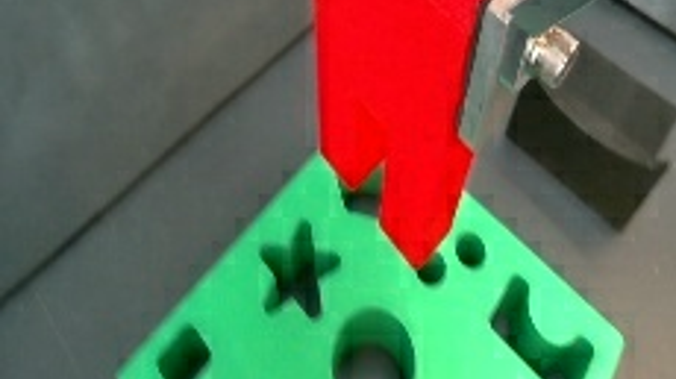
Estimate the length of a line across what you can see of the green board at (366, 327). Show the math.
True span ≈ 29.6 cm
Endpoints: (160, 327), (612, 327)
Apparent span = 612 − 160 = 452 px
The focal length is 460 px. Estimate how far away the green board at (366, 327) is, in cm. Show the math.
Distance from the camera = focal length × true span ÷ apparent span = 460 × 29.6 ÷ 452 = 30.1 cm
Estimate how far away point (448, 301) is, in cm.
30.8
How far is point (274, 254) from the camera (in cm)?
32.9
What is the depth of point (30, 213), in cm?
34.9
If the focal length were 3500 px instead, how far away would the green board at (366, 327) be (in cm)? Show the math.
Distance from the camera = focal length × true span ÷ apparent span = 3500 × 29.6 ÷ 452 = 229.2 cm
